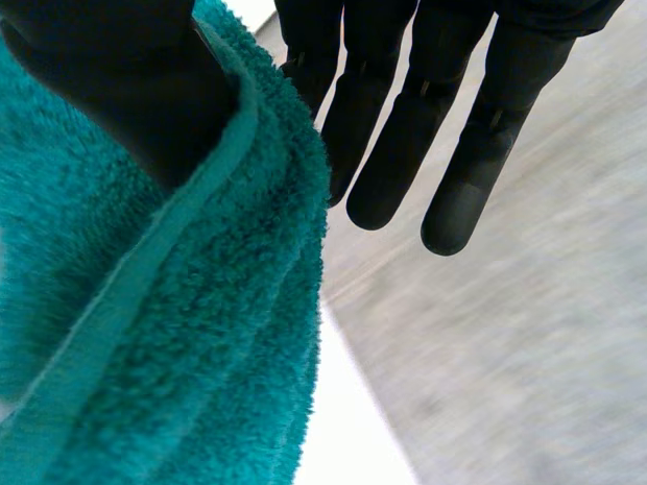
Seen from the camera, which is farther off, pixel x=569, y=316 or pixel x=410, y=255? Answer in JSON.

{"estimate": "pixel x=410, y=255"}

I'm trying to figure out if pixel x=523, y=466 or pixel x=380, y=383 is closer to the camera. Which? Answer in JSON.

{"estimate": "pixel x=523, y=466"}

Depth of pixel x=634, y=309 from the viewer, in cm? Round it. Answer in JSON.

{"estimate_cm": 47}

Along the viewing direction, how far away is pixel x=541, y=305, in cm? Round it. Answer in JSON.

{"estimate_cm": 51}

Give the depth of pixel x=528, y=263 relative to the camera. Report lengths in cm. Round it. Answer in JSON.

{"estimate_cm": 53}

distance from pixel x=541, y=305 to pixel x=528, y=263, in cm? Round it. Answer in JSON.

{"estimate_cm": 5}

